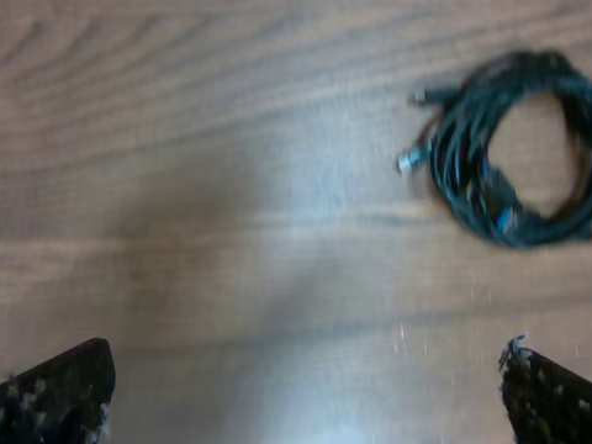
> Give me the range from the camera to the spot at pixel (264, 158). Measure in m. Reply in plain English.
In this image, the depth of the spot at pixel (264, 158) is roughly 0.243 metres.
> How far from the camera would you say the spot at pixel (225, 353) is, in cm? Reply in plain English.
Seen from the camera, the spot at pixel (225, 353) lies at a depth of 24.8 centimetres.
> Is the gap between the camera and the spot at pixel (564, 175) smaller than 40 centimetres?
yes
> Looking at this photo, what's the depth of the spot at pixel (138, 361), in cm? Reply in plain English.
The camera sees the spot at pixel (138, 361) at a depth of 24.4 centimetres.
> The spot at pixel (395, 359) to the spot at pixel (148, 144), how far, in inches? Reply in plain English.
The real-world distance between the spot at pixel (395, 359) and the spot at pixel (148, 144) is approximately 8.0 inches.
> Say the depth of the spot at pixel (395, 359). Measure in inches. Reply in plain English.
The spot at pixel (395, 359) lies at roughly 10.1 inches from the camera.
